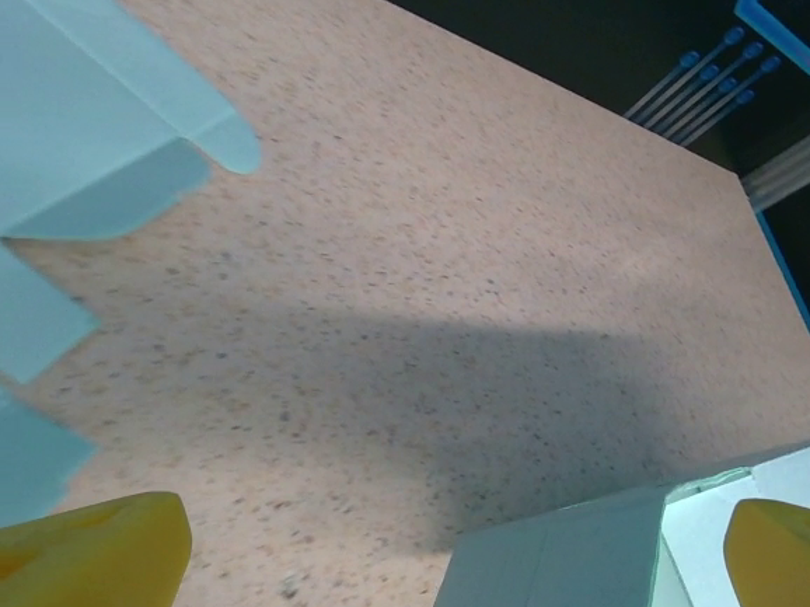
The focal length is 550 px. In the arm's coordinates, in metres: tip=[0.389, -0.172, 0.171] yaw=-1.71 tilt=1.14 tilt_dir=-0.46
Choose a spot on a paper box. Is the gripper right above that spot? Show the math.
Paper box: pixel (614, 578)
Where the gripper would land: (217, 600)
Error right in the picture ~ 0.070 m
Error up in the picture ~ 0.000 m
Picture right, in the arm's axes = (cos(yaw), sin(yaw)) = (cos(-1.71), sin(-1.71)) = (-0.139, -0.990)
Picture up, in the arm's axes = (-sin(yaw), cos(yaw)) = (0.990, -0.139)
Move = error right * picture right + error up * picture up = 0.070 * (-0.139, -0.990) + 0.000 * (0.990, -0.139) = (-0.010, -0.069) m
Target = tip + move = (0.389, -0.172) + (-0.010, -0.069) = (0.379, -0.241) m
Distance to move = sqrt((-0.010)**2 + (-0.069)**2) = 0.070 m
Lined up (within 0.02 m)? 0.070 >= 0.02, so no
